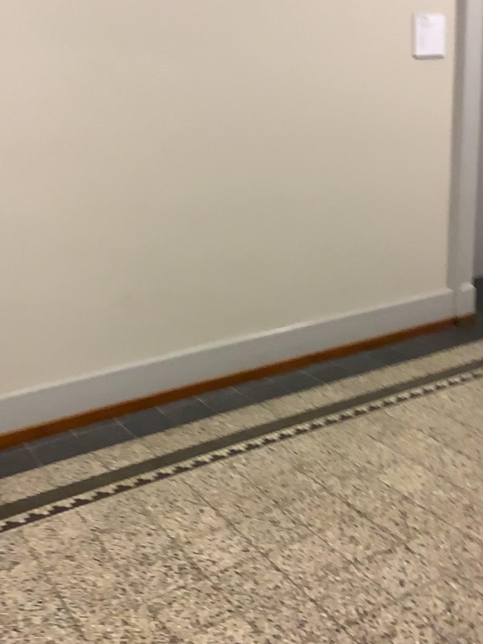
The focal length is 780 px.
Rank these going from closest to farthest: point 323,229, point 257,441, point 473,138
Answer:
1. point 257,441
2. point 323,229
3. point 473,138

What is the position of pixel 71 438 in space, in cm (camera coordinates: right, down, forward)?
(-72, 49, 333)

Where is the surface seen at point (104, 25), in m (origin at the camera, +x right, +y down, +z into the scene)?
(-0.56, -1.21, 3.15)

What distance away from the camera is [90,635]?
2.15m

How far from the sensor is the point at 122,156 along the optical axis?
3.34 metres

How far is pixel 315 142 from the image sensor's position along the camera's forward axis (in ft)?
12.6

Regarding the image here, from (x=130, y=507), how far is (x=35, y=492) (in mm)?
386

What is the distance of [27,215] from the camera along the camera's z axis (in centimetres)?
318

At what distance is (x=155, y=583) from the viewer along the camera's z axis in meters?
2.35

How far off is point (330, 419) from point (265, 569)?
1.09 meters

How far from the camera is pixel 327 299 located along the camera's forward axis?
412 centimetres

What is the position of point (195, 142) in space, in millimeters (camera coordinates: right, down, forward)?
(-208, -815, 3501)

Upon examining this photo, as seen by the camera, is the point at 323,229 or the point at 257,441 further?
the point at 323,229

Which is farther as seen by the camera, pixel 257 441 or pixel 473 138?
pixel 473 138

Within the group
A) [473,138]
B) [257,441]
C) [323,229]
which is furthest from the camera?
[473,138]

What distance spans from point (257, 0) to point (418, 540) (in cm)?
243

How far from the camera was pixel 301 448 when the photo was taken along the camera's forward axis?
315cm

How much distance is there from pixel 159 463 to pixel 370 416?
957 mm

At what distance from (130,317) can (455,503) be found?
1644mm

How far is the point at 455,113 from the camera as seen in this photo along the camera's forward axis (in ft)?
13.9

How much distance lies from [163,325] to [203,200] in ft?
2.00

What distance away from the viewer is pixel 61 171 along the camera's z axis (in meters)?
3.21
